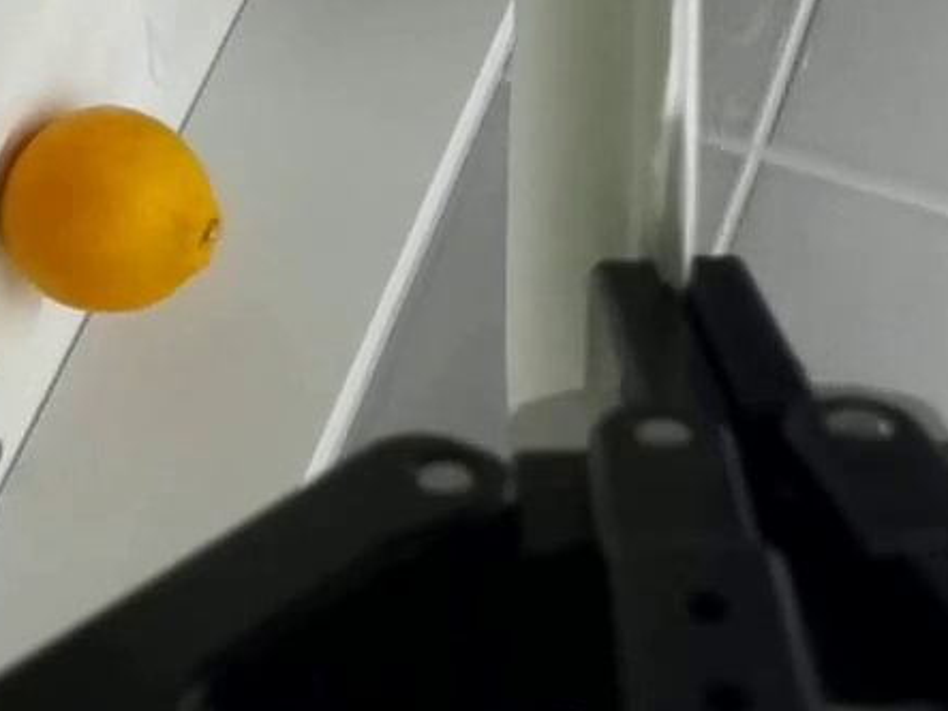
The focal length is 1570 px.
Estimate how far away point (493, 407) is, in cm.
56.6
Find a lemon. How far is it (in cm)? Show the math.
Pixel: (110, 206)
Edges: (32, 137), (180, 285)
Span in pixels = √((180 − 32)² + (285 − 137)²) = 209 px
Physical span ≈ 6.6 cm
Distance from the camera = focal length × physical span / span in pixels = 1570 × 6.6 / 209 = 49.6 cm
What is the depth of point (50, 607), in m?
0.542
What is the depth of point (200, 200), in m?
0.494
